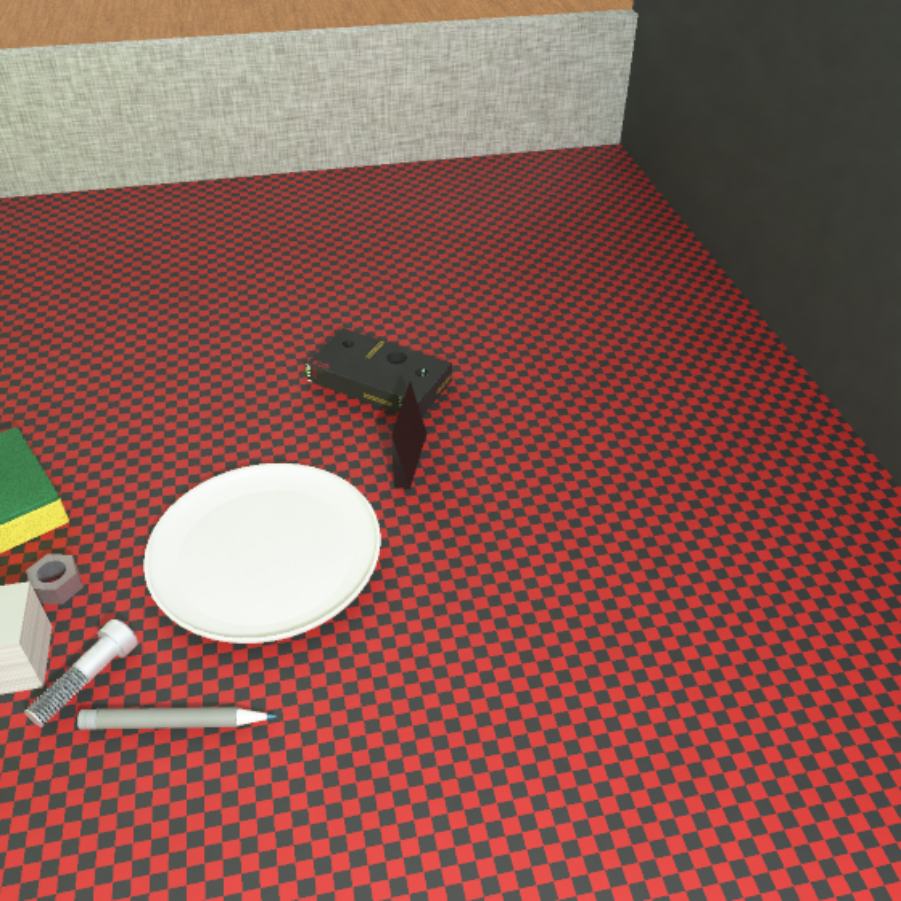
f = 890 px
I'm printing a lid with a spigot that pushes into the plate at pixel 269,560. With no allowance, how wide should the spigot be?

6.6 inches

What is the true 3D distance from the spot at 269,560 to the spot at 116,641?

4.8 inches

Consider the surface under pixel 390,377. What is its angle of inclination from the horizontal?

0°

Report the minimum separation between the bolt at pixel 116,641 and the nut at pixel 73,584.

2.1 inches

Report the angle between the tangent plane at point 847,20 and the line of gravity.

0°

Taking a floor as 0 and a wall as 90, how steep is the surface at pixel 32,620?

90°

